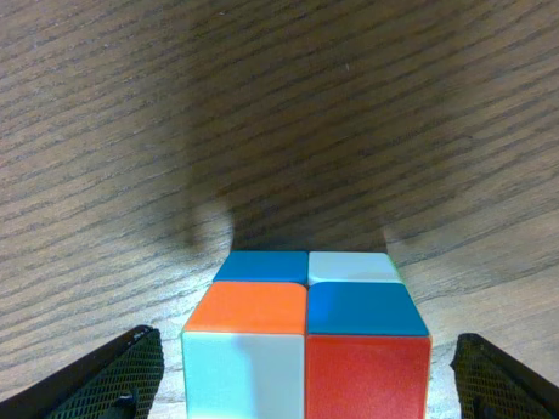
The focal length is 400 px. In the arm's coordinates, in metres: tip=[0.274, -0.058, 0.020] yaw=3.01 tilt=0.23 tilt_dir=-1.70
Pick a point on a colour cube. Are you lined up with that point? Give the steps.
Colour cube: pixel (306, 358)
Spot straight below the gripper: (304, 361)
Offset right in the image ~ 0.001 m
Offset up in the image ~ 0.011 m
Image right, in the arm's axes = (cos(yaw), sin(yaw)) = (cos(3.01), sin(3.01)) = (-0.991, 0.131)
Image up, in the arm's axes = (-sin(yaw), cos(yaw)) = (-0.131, -0.991)
Move = offset right * image right + offset up * image up = 0.001 * (-0.991, 0.131) + 0.011 * (-0.131, -0.991) = (-0.002, -0.011) m
Target = tip + move = (0.274, -0.058) + (-0.002, -0.011) = (0.272, -0.069) m
Distance to move = sqrt((-0.002)**2 + (-0.011)**2) = 0.011 m
Lined up (within 0.02 m)? 0.011 < 0.02, so yes
